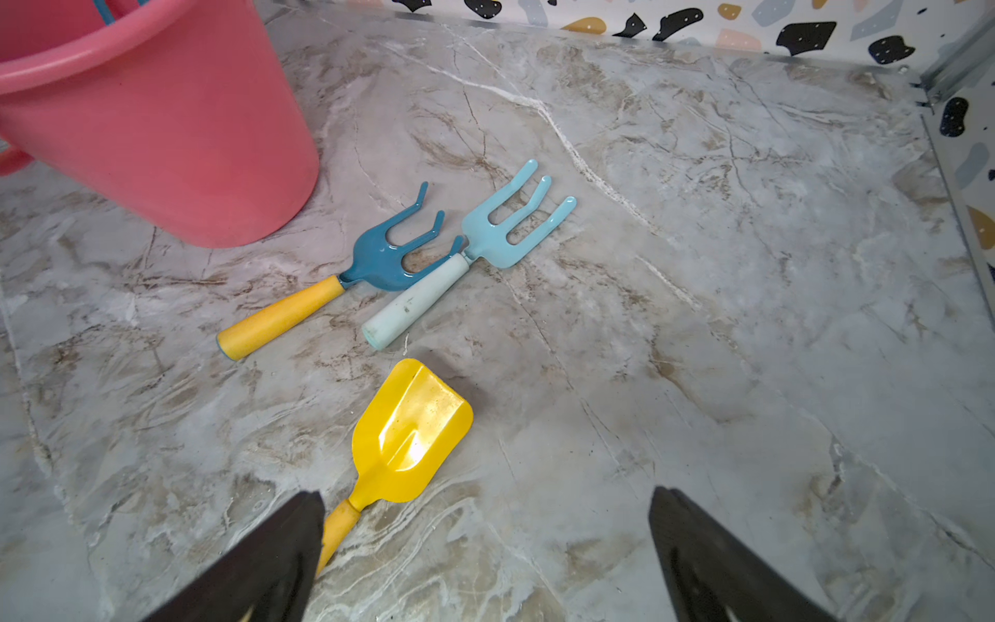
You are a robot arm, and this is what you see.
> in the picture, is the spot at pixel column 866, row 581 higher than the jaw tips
no
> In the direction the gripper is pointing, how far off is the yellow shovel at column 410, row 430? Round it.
0.13 metres
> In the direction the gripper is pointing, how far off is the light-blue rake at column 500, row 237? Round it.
0.25 metres
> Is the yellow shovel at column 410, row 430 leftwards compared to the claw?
yes
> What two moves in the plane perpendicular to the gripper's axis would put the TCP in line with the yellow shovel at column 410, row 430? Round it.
0.06 metres left, 0.11 metres down
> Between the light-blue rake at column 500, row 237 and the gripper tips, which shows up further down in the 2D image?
the gripper tips
